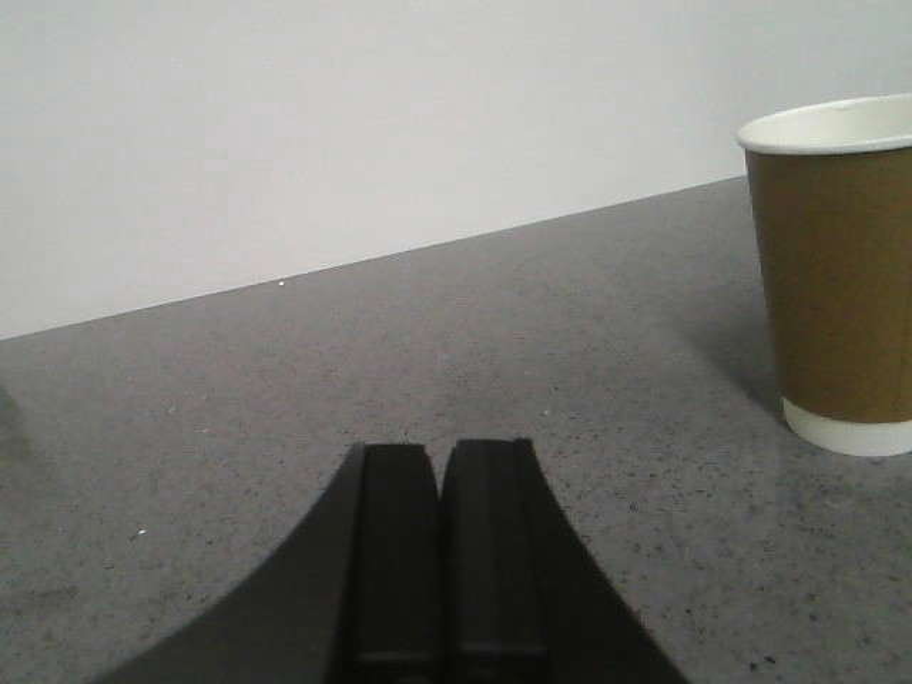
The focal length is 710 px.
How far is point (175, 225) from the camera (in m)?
0.692
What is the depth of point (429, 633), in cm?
7.5
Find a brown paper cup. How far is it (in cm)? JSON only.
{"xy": [828, 164], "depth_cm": 24.5}
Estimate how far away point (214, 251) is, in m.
0.704
